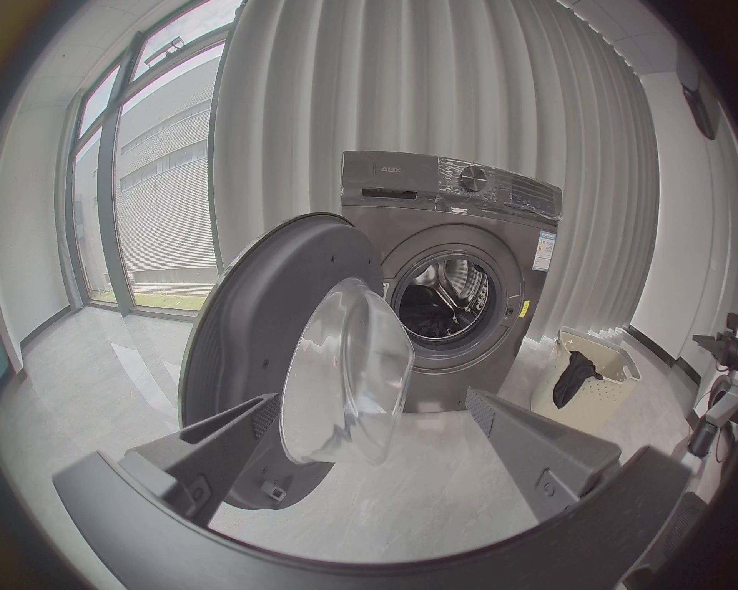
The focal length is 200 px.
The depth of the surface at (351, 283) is 10.8 in.
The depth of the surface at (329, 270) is 8.5 in.
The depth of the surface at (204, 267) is 39.3 in.
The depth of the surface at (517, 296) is 19.3 in.
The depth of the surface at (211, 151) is 26.0 in.
